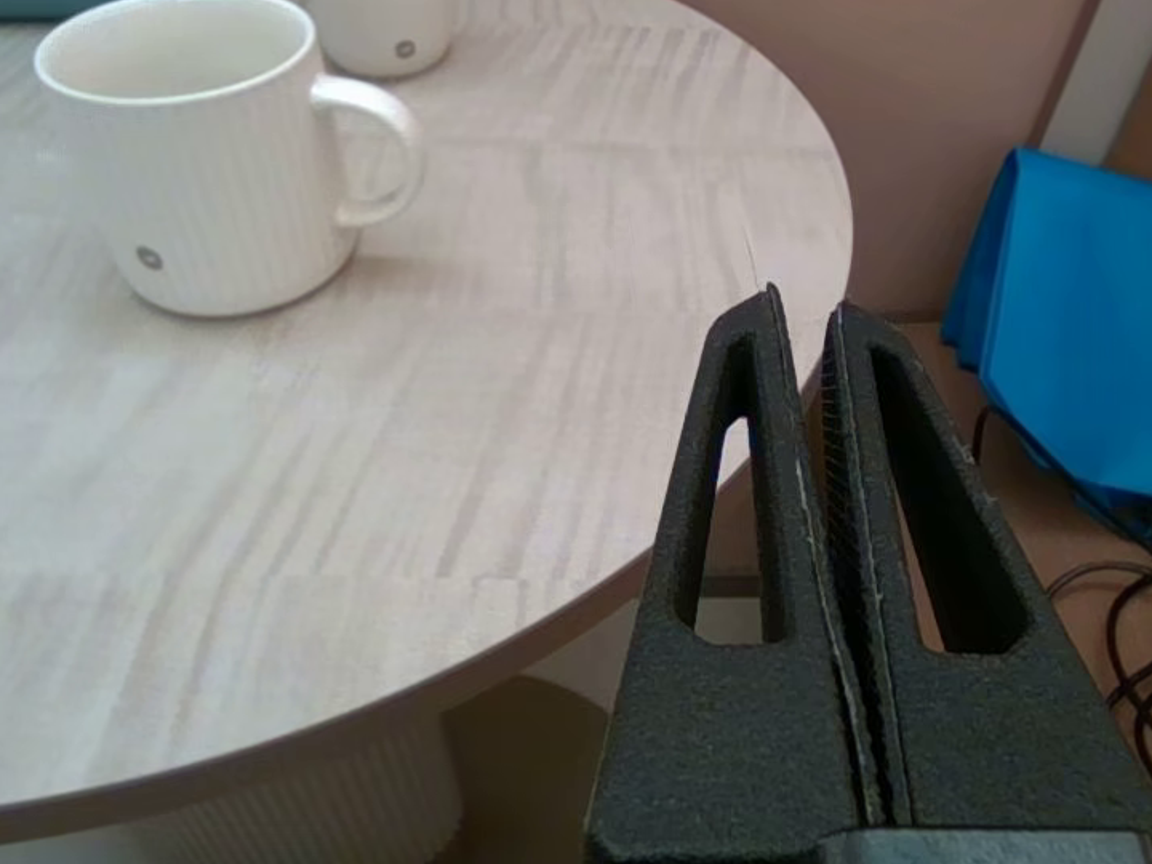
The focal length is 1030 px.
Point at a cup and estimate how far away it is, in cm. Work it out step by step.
Location: (223, 196)
Endpoints: (82, 202), (359, 81)
Span in pixels = sqrt((359 - 82)**2 + (202 - 81)**2) = 302 px
True span ~ 10.8 cm
Depth = focal length * true span / span in pixels = 1030 * 10.8 / 302 = 36.8 cm
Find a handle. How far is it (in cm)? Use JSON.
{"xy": [365, 208], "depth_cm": 41.0}
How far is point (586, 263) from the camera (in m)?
0.44
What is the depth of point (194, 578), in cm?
30.9
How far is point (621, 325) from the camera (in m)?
0.41
